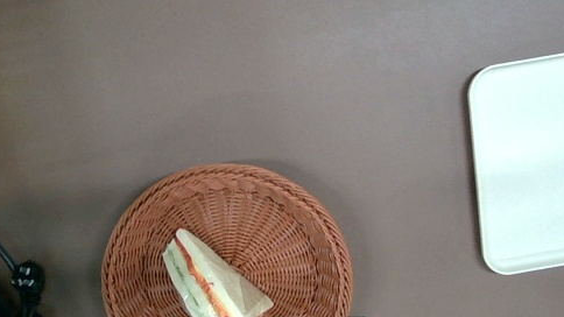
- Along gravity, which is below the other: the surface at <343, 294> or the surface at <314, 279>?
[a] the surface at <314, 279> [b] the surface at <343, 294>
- a
